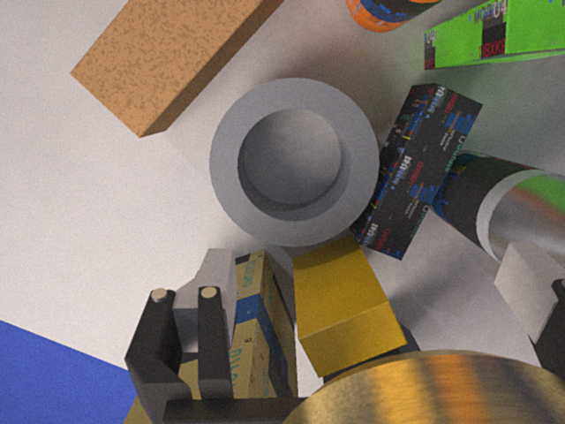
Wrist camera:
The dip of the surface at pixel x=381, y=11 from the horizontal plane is 90°.
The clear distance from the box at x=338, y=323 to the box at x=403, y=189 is 5 millimetres.
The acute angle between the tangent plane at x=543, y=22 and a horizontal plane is 0°.
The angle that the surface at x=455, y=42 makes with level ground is 90°.
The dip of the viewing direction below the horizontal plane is 74°.
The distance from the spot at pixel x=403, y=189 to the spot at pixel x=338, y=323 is 105 millimetres.
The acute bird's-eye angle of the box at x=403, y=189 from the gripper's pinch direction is 67°.
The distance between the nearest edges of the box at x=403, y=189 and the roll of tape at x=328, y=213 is 6 millimetres.
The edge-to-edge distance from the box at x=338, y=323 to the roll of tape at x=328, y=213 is 21 millimetres.
